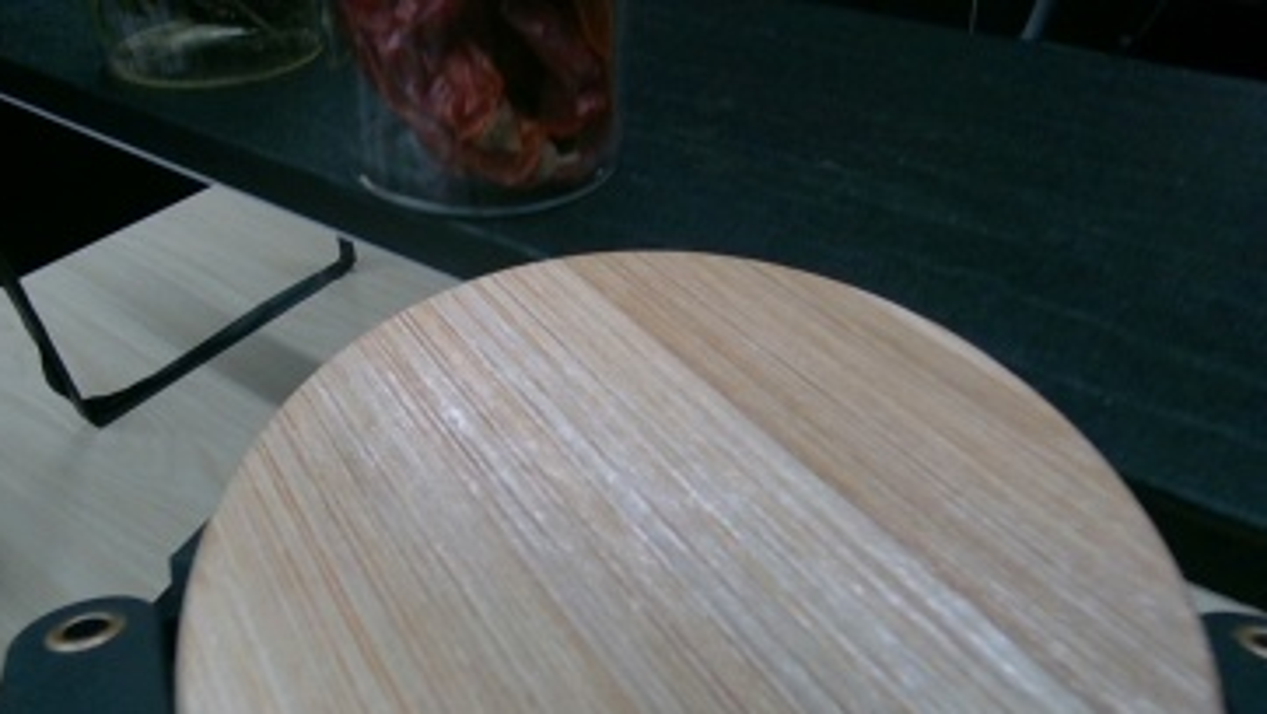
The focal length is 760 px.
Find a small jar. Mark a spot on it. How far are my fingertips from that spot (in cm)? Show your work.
Where the fingertips would meet: at (611, 463), depth ≈ 11.2 cm
Small jar: at (488, 89), depth ≈ 14.6 cm
Forward = object depth − fingertip depth = 14.6 − 11.2 = 3.4 cm
Right of the fingertips ≈ -2.1 cm
Down from the fingertips ≈ -7.0 cm
Distance = √(forward² + right² + down²) = √(3.4² + (-2.1)² + (-7.0)²) = 8.1 cm
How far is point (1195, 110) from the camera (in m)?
0.207
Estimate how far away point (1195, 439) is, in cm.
11.4
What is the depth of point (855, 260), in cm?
14.9
